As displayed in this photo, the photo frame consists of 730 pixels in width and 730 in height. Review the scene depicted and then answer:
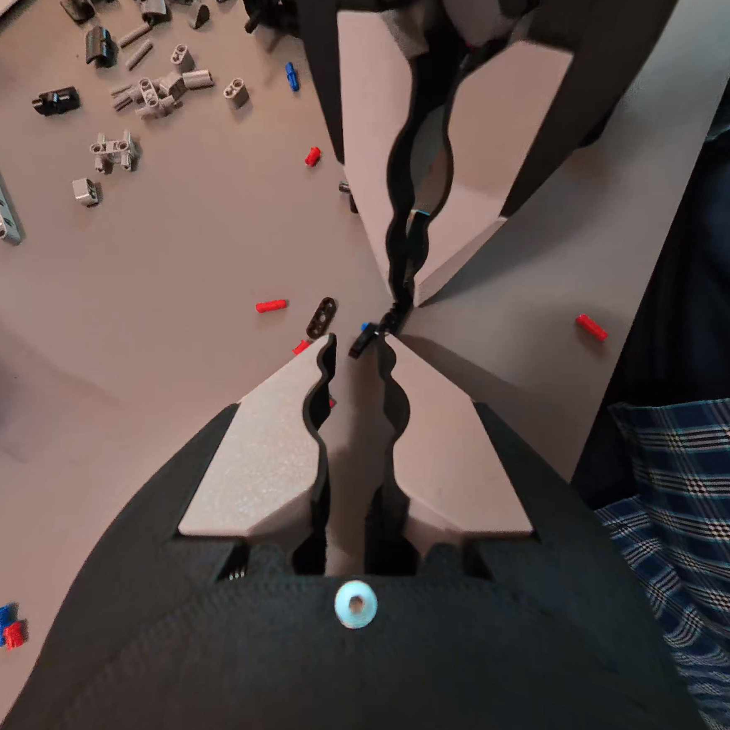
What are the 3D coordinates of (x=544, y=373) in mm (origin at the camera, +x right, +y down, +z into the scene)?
(87, 4, 165)

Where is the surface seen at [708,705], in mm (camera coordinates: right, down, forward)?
(240, 239, 235)

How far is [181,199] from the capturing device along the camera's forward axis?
19.6cm

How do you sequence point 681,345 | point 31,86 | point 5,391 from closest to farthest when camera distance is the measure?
point 5,391, point 681,345, point 31,86

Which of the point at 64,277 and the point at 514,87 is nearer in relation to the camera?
the point at 514,87

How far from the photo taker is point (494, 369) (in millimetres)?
166

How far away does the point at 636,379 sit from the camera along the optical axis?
210 millimetres

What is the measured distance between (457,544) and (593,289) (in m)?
0.164

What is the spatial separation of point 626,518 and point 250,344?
0.806 feet

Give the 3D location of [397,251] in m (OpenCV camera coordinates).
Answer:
(0.014, -0.049, 0.146)

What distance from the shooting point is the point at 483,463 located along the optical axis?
0.250 feet

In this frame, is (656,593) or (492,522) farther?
(656,593)

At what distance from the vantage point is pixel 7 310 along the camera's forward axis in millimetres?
185

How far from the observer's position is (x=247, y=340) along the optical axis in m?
0.175

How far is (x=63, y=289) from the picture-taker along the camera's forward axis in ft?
0.612

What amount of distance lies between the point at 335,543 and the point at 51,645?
0.118 m

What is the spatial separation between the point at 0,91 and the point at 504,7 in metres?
0.322

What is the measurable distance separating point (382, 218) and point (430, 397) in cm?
7.6

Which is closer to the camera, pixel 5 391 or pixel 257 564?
pixel 257 564

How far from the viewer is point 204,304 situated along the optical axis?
181 millimetres

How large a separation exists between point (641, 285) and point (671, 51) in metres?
0.149

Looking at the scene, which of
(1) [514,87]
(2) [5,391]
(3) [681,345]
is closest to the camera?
(1) [514,87]

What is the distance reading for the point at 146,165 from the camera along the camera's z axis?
202 mm
